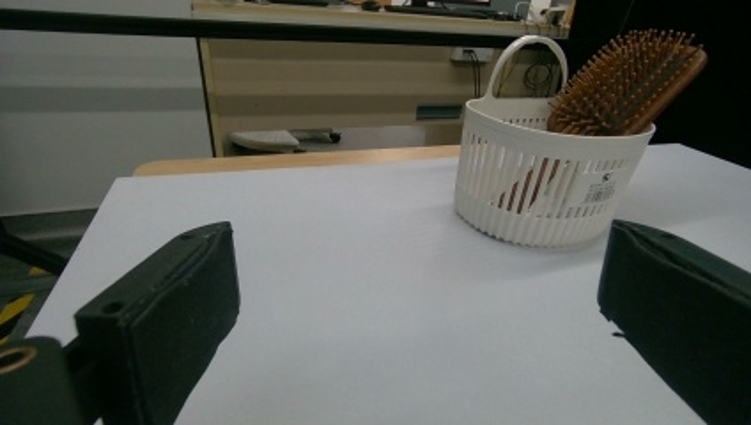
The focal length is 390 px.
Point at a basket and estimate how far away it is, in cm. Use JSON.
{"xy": [542, 179], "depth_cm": 29.1}
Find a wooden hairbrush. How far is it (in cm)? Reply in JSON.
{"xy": [640, 71], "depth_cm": 32.8}
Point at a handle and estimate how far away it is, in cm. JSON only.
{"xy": [525, 39], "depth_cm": 33.7}
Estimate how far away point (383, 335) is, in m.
0.232
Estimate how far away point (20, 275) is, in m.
1.144
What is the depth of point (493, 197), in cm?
31.8
